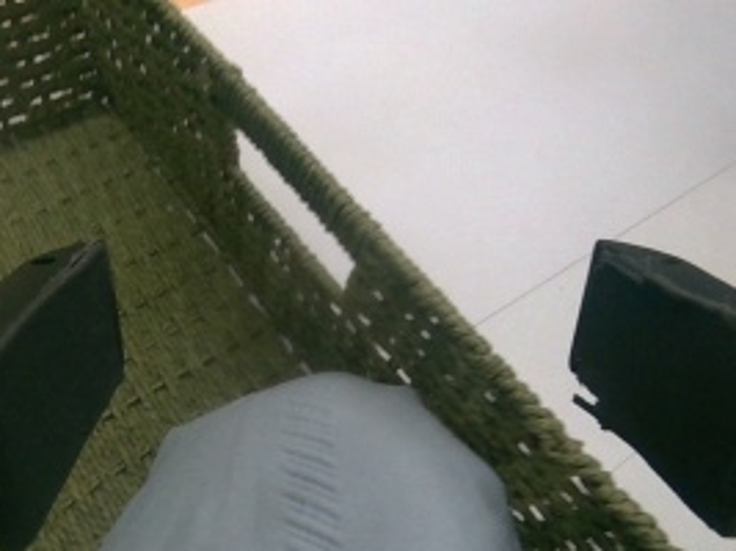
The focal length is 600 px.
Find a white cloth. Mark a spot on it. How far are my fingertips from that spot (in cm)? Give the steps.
Where the fingertips would meet: at (356, 370), depth ≈ 11.4 cm
White cloth: at (329, 538), depth ≈ 15.6 cm
Ahead = object depth - fingertip depth = 15.6 - 11.4 = 4.2 cm
Right of the fingertips ≈ -0.3 cm
Down from the fingertips ≈ 4.7 cm
Distance = sqrt(ahead^2 + right^2 + down^2) = sqrt(4.2^2 + (-0.3)^2 + 4.7^2) = 6.3 cm
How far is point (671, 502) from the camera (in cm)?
26.9
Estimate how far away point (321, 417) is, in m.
0.179
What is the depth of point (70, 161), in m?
0.333
